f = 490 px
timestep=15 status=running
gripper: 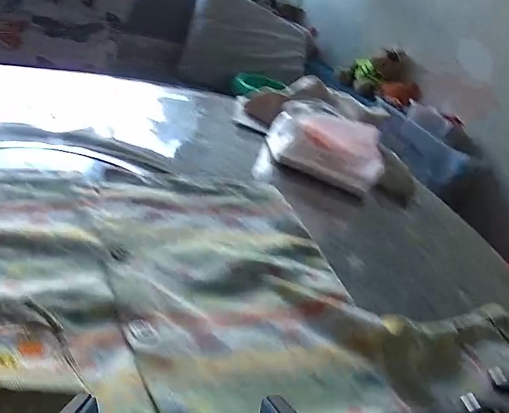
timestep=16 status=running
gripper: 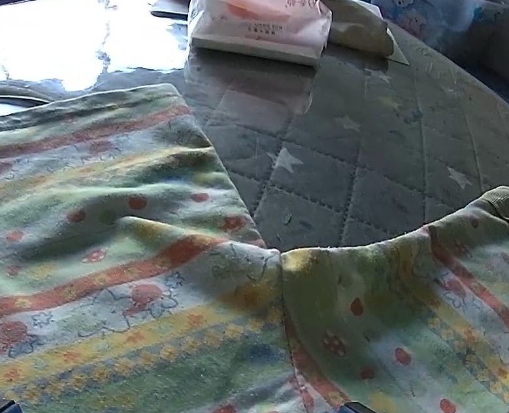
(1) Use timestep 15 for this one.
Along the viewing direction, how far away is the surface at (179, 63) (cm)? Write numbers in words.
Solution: One hundred ninety-nine centimetres
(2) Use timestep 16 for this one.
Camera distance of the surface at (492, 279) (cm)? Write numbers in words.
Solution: Twenty-eight centimetres
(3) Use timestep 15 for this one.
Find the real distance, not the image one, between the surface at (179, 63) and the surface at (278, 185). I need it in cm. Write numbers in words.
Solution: One hundred sixty-three centimetres
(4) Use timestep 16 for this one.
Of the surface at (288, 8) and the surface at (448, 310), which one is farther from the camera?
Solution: The surface at (288, 8)
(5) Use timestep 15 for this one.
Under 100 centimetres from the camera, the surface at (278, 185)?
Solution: Yes
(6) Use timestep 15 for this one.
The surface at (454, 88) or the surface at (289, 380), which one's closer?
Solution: The surface at (289, 380)
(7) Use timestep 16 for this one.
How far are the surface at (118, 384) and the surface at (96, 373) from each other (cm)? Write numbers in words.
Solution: One centimetre
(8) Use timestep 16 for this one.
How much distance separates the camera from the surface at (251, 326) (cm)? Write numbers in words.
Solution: Twenty-one centimetres
